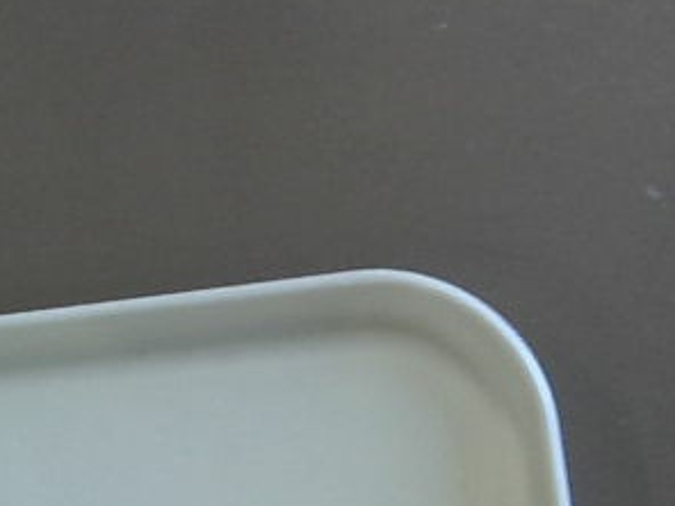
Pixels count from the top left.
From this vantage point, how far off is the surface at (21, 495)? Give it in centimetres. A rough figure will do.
Roughly 22 centimetres.
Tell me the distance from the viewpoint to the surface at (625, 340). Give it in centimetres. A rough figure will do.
It's about 22 centimetres away.
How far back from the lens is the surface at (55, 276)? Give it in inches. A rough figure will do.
It's about 9 inches away.
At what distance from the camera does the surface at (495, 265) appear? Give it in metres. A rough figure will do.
Close to 0.22 metres.
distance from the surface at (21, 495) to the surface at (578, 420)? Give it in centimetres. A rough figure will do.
They're about 12 centimetres apart.
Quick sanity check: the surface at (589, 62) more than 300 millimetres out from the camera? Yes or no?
no
